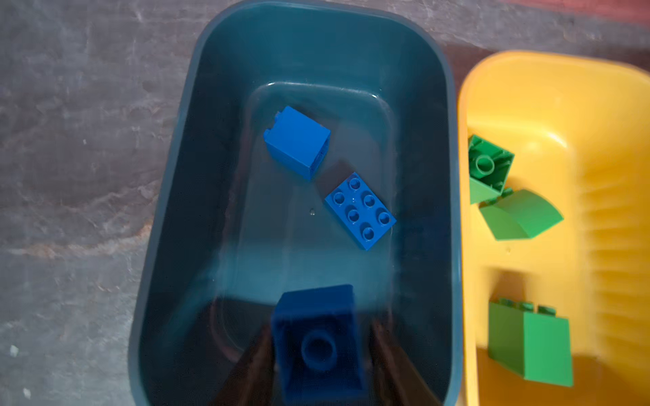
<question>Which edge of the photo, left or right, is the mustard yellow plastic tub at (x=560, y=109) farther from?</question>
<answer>left</answer>
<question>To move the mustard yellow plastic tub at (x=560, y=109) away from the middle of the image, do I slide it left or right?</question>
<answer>right</answer>
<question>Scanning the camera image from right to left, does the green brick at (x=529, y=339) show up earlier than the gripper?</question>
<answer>yes</answer>
